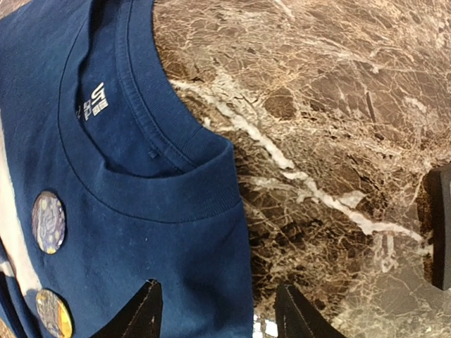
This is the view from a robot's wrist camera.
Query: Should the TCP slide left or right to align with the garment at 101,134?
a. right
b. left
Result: b
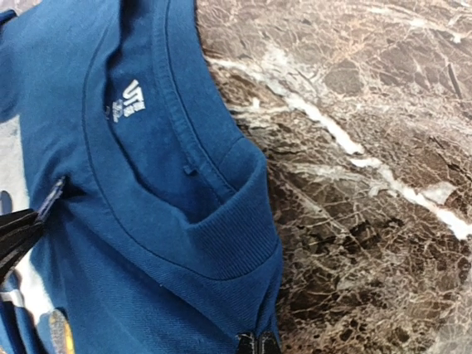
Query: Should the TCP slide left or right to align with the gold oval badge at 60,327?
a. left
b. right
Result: a
